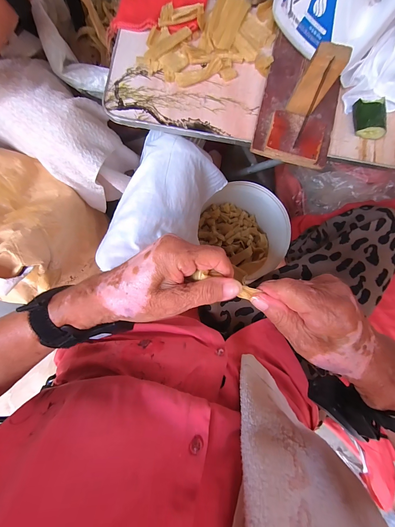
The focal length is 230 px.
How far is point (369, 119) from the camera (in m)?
0.34
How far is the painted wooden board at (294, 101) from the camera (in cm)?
32.9
